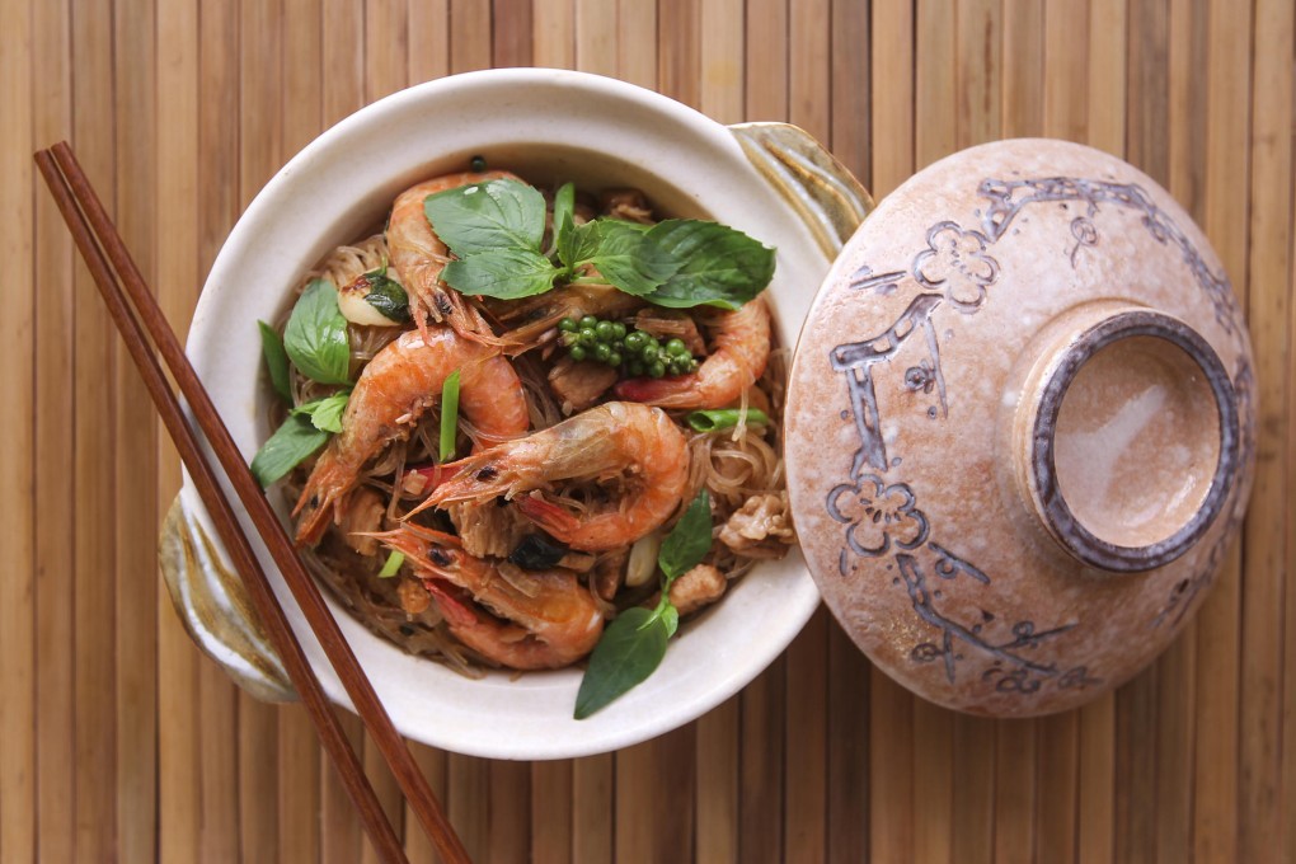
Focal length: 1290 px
Estimate the camera's range to the ceramic pot lid at (x=1020, y=427). No need to be exact.
0.30 m
depth from camera for the lid knob at (x=1123, y=436)
No need to be exact.
0.32 m
From the viewpoint of this shot, is the white ceramic bowl rim at (x=348, y=209) under 0.2 m away?
No
